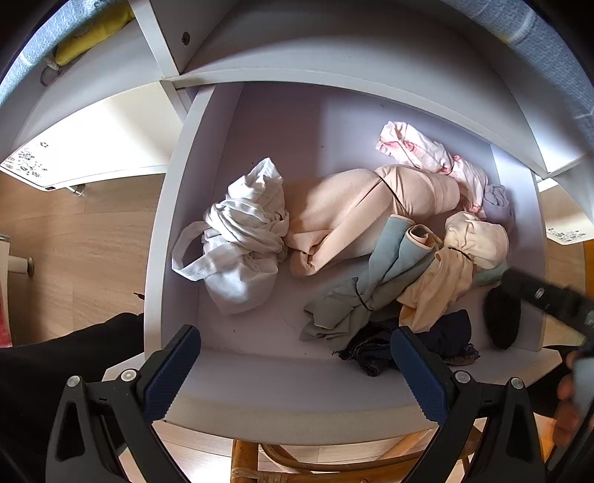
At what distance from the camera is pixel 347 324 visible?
0.183m

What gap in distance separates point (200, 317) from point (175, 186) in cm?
12.5

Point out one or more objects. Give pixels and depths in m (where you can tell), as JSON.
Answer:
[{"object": "drawer", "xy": [297, 394]}, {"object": "beige clothes", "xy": [356, 216], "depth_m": 0.175}, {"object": "grey-blue roll", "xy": [364, 286], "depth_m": 0.178}]

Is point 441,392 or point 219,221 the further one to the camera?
point 219,221

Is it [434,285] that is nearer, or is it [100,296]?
[434,285]

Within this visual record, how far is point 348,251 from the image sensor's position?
0.616 ft

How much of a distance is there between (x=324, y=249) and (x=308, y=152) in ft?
0.398

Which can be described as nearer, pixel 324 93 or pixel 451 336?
pixel 451 336

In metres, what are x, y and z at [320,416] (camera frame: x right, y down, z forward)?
(0.016, 0.097, 0.112)

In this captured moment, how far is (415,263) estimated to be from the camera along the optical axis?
158 millimetres

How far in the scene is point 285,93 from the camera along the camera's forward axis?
0.247 meters

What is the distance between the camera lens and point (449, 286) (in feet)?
0.499

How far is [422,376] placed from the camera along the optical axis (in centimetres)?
7.3

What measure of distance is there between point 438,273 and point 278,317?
5.67 inches

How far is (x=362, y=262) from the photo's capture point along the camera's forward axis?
20.7 centimetres

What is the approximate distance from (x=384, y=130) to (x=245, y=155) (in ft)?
0.516

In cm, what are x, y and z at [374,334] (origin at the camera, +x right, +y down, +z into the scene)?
(7.0, 7.0, 18.2)

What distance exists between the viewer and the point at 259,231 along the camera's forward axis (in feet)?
0.537
